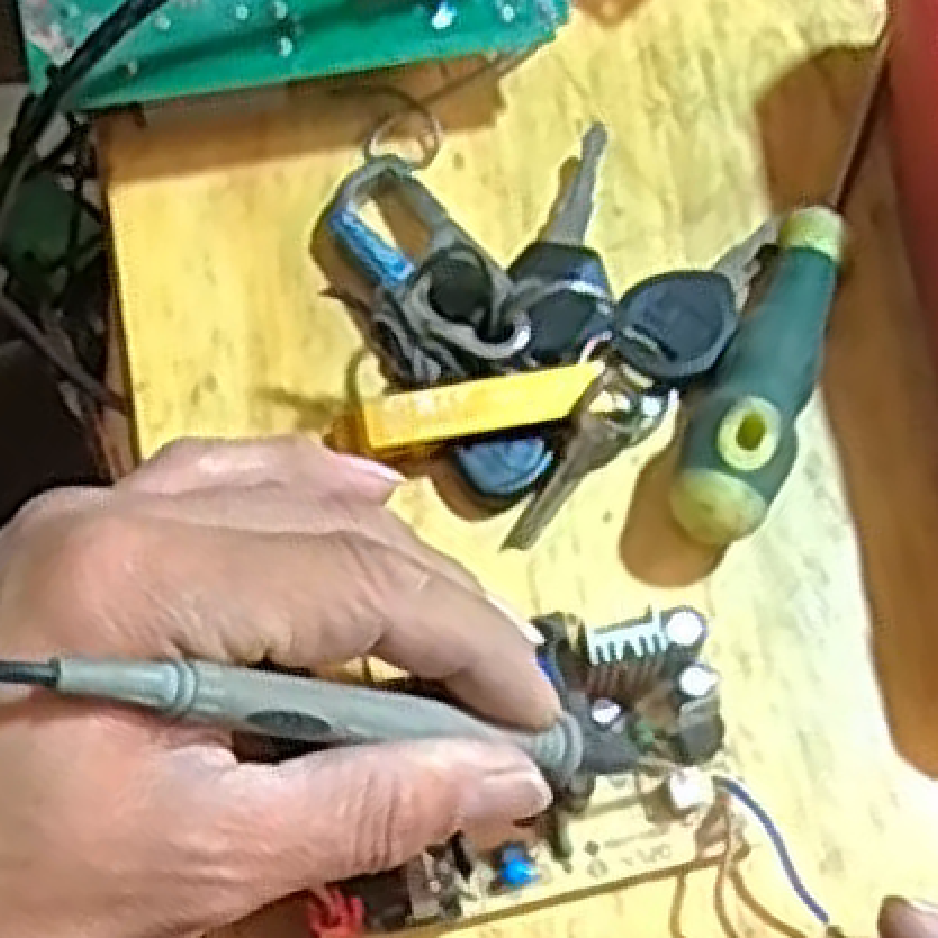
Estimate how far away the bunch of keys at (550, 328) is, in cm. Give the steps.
Opposite edges: (606, 131), (377, 455)
Physical size ≈ 9.1 cm
Size in the image = √((606 − 377)² + (455 − 131)²) = 397 px
Focal length ≈ 1650 px
Depth = focal length × physical size / size in the image = 1650 × 9.1 / 397 = 37.8 cm
